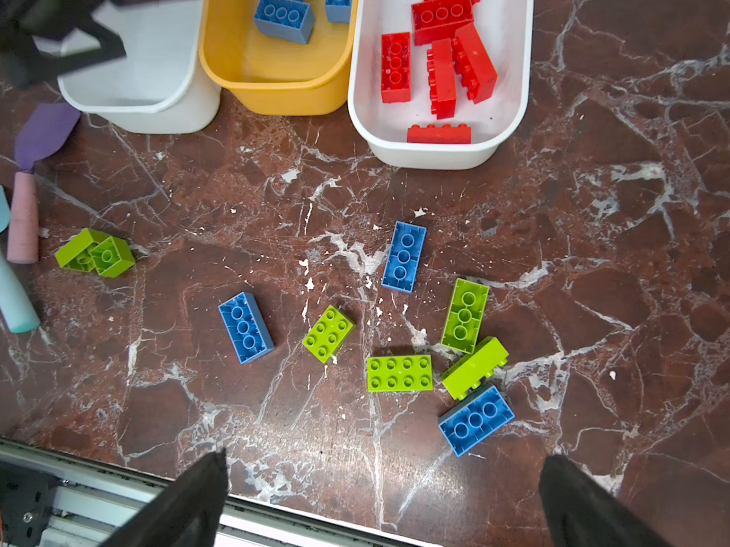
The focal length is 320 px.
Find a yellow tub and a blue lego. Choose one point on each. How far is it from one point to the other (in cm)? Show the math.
Yellow tub: pixel (297, 67), depth ~ 38.5 cm
Blue lego: pixel (480, 414), depth ~ 30.0 cm
Gap across the image ~ 40.7 cm
Depth gap = 38.5 - 30.0 = 8.5 cm
Total distance = sqrt(gap across the image**2 + depth gap**2) = sqrt(40.7**2 + 8.5**2) = 41.6 cm
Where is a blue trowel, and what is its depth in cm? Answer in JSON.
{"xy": [23, 324], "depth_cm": 37.4}
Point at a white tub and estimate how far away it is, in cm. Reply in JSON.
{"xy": [382, 121], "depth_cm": 36.3}
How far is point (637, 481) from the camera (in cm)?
29.7
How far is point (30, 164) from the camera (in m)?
0.391
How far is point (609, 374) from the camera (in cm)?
31.0
